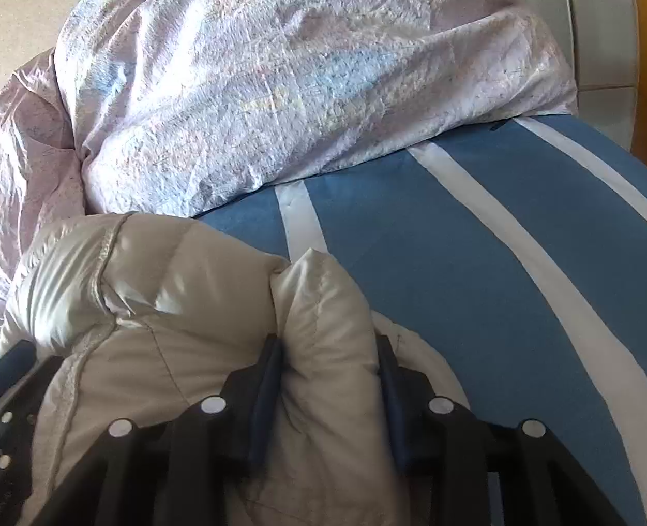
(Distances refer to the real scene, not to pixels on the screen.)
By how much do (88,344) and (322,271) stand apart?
113 mm

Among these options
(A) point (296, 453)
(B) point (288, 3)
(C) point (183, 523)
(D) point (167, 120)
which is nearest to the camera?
(C) point (183, 523)

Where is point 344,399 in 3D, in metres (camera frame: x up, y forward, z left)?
(-0.040, 0.088, -0.006)

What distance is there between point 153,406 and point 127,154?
10.91 inches

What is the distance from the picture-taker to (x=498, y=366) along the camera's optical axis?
127mm

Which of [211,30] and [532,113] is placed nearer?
[211,30]

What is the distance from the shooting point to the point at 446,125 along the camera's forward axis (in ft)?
0.87

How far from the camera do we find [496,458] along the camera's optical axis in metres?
0.06

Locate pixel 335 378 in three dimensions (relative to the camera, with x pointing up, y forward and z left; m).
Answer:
(-0.035, 0.093, -0.004)

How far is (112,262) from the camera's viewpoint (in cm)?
11.8

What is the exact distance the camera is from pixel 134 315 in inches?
4.51

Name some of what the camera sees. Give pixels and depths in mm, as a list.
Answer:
- jacket [325,306]: 112 mm

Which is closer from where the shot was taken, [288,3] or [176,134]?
[288,3]

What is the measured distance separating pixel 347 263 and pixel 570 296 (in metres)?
0.14

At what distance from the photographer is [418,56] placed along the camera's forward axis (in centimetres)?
21.6

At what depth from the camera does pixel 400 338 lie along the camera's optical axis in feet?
0.39

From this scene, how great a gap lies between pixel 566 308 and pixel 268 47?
273 mm

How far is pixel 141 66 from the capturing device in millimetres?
237
